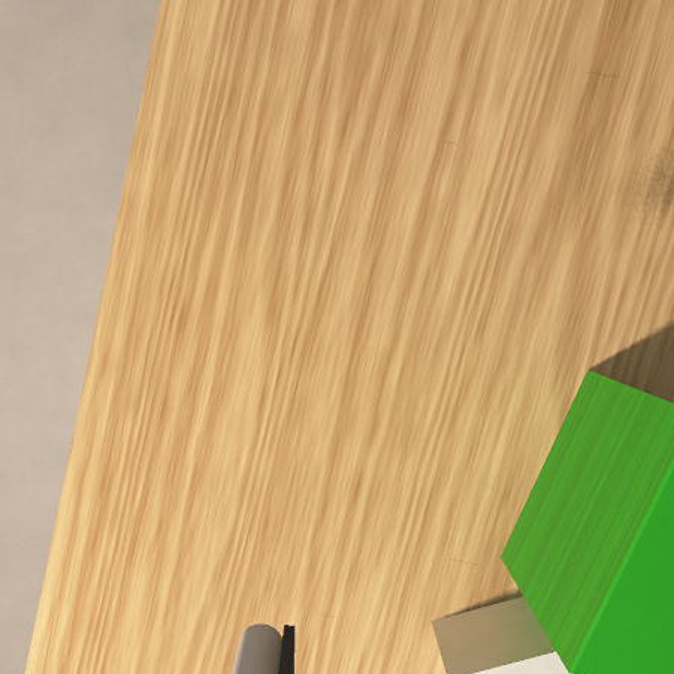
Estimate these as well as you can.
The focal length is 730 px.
Camera view: the spot at pixel (x=337, y=625) left or right of the gripper?
left
Using the camera on my hand, how far up or down is the block at (x=505, y=665) from where I point? Round it. Don't use digits.
eight centimetres down
How much should the hand move up or down, in its own frame, to line up with the spot at pixel (x=345, y=132)? Round it. Don't use digits.
thirteen centimetres up
